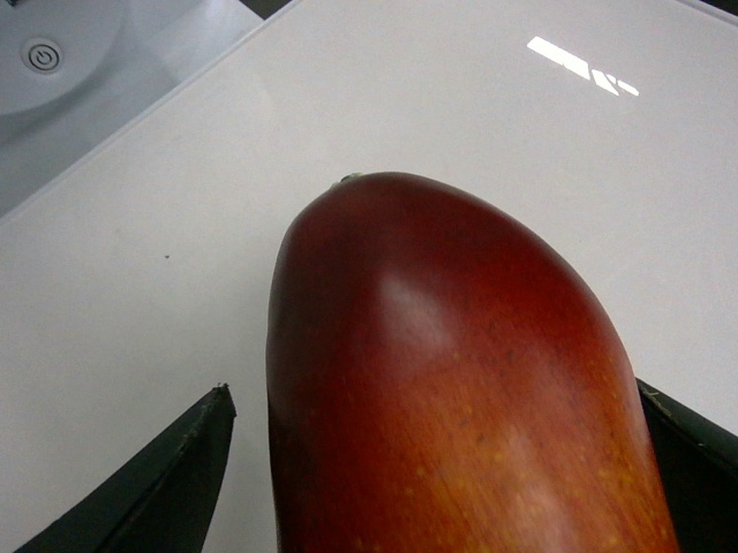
**Which of the scale at column 138, row 230 and the mango at column 438, row 369 is the camera farther from?**
scale

**Estimate the camera's range to the spot at pixel column 157, row 336. (Unit: inches) No need to be exact.**
5

**What's the length of the vector from the scale at column 138, row 230 to the mango at column 438, row 369 (inches)? No need to be exact.**
5

**How far does the spot at pixel column 90, row 186 lie from the point of view of this shot (inches)? No need to be exact.**
6

